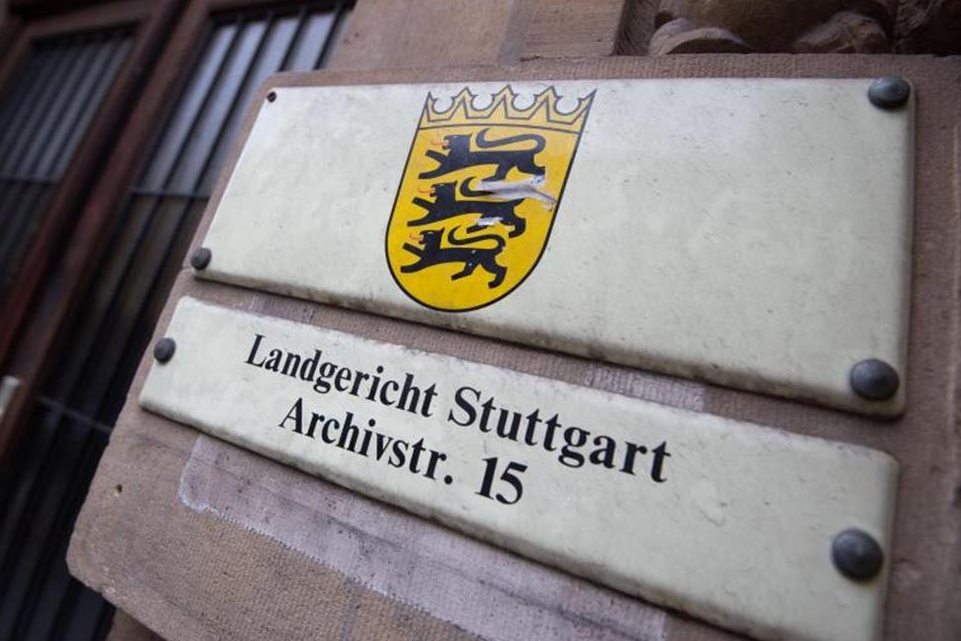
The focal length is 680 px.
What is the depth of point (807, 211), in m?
0.404
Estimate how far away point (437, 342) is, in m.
0.467
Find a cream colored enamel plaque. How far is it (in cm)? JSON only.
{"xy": [597, 222], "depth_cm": 44.3}
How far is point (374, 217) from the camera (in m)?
0.514
